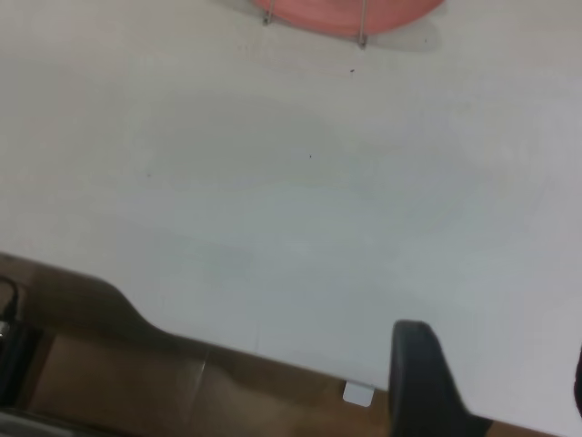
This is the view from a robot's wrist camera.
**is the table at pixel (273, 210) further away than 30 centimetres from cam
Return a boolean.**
true

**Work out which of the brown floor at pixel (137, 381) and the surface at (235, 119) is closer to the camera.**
the surface at (235, 119)

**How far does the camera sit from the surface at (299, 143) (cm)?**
around 44.6 centimetres

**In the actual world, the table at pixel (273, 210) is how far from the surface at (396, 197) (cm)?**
around 9.8 centimetres

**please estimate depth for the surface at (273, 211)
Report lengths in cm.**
around 42.9 centimetres

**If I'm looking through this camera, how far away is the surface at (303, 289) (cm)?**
around 41.2 centimetres

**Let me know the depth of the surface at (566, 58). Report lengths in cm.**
around 47.8 centimetres

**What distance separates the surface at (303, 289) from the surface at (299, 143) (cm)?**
around 11.9 centimetres

